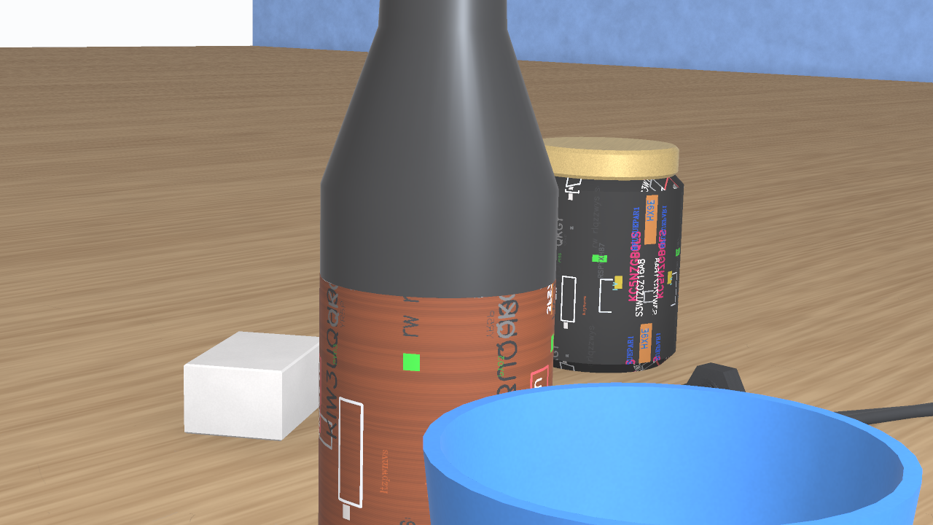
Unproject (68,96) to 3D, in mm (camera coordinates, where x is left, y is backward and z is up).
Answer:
(740, -2665, 308)

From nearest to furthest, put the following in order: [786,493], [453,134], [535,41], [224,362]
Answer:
[786,493] < [453,134] < [224,362] < [535,41]

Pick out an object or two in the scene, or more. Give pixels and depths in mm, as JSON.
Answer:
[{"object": "jar", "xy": [616, 252], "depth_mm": 714}]

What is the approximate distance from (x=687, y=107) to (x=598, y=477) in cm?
252.7

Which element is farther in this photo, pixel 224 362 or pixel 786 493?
pixel 224 362

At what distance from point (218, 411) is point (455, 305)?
0.29 metres

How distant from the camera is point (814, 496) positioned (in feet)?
0.89

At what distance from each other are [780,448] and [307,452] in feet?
1.12

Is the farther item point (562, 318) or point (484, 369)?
point (562, 318)

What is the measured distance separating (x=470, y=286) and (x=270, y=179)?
118.4 centimetres

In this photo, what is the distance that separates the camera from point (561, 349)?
2.392 ft

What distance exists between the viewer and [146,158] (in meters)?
1.66

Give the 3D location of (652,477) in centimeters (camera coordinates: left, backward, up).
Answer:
(-3.7, -28.9, -4.3)

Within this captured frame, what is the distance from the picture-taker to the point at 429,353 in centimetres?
33.9

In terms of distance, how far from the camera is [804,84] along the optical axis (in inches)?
148.84

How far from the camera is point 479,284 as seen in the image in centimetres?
33.8

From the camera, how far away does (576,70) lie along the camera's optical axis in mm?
4305

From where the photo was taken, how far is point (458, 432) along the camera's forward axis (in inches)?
10.39
